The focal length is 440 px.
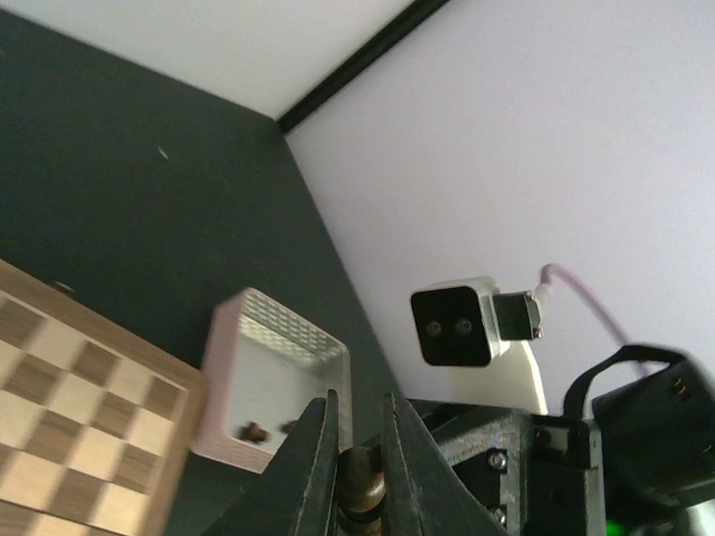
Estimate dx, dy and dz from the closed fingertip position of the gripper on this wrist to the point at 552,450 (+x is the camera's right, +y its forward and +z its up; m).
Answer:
(0.083, 0.092, -0.045)

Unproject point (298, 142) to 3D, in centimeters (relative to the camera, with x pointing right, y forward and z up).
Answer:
(-12.3, 89.0, 26.2)

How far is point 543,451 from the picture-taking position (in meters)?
0.19

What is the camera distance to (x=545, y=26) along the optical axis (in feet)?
2.17

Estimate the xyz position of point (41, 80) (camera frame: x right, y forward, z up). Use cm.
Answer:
(-33.1, 45.1, 19.8)

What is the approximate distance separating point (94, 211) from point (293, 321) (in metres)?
0.24

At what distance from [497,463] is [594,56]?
0.66 meters

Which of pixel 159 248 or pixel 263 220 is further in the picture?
pixel 263 220

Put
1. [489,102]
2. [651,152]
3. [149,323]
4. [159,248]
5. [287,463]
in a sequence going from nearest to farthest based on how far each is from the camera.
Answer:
[287,463] < [149,323] < [159,248] < [651,152] < [489,102]

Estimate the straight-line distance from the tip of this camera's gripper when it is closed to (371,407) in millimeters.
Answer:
582

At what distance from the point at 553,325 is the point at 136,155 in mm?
618

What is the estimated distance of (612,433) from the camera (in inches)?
8.99

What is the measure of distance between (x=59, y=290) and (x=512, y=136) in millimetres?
635

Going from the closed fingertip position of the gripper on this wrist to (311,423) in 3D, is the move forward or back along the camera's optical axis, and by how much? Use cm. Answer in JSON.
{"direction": "back", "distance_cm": 1.9}

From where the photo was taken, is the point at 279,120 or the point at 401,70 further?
the point at 279,120

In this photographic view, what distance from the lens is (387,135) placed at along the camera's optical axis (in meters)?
0.80

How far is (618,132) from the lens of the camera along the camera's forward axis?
0.62 meters

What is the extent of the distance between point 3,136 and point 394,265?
56.8cm

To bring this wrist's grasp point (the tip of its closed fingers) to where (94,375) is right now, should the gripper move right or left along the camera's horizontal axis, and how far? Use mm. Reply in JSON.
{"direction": "left", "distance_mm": 204}

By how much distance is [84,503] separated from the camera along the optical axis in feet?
0.95

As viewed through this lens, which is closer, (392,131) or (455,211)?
(455,211)

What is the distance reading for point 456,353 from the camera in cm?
22.1

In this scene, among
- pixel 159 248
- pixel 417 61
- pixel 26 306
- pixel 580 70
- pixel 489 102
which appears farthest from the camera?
pixel 417 61

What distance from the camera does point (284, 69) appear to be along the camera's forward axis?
759 mm

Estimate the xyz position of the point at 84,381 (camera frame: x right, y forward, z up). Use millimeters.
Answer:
(-206, 325, -83)

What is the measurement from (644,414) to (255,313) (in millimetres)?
403

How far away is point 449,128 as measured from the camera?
0.74 m
